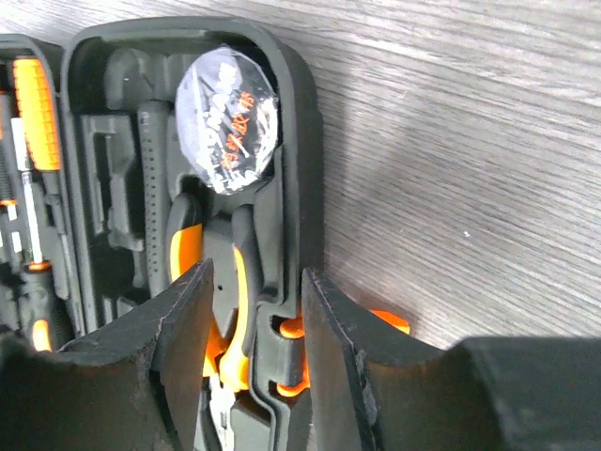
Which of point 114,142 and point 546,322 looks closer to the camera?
point 546,322

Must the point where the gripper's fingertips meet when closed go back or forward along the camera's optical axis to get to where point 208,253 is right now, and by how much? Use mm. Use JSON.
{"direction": "forward", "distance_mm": 38}

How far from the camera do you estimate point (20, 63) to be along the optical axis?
0.21 meters

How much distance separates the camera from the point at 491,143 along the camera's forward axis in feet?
0.45

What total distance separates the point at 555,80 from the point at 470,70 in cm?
2.3

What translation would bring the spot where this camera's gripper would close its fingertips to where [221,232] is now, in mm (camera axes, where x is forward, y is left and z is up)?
(31, 19, 14)

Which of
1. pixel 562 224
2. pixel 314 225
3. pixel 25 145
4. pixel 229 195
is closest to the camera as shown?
pixel 562 224

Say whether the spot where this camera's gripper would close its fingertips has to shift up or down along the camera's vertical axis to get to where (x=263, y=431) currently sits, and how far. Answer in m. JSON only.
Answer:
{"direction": "down", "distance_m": 0.078}

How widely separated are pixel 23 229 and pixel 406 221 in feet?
0.86

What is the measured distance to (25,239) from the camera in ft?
0.89

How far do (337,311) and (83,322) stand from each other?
0.22 m

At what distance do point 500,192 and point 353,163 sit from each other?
52 mm

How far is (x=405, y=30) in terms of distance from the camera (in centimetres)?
14.0

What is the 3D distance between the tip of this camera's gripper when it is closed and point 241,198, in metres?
0.04

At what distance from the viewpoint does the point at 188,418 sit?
0.318ft

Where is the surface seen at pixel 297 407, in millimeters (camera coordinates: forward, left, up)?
(170, 2, -76)

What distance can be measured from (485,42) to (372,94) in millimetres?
39

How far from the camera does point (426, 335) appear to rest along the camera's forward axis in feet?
0.53

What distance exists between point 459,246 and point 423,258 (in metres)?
0.01

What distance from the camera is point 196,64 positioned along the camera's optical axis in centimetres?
15.0

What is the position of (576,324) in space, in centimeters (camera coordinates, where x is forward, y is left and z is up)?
(13.6, -8.7, -3.1)

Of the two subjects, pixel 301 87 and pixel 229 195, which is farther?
pixel 229 195

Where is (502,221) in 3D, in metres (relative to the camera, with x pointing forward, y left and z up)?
(0.139, -0.066, 0.001)

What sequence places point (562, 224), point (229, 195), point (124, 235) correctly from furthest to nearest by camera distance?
point (124, 235) > point (229, 195) > point (562, 224)

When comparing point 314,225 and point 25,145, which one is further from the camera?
point 25,145

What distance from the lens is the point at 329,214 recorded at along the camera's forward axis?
17.3cm

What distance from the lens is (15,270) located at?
28.5cm
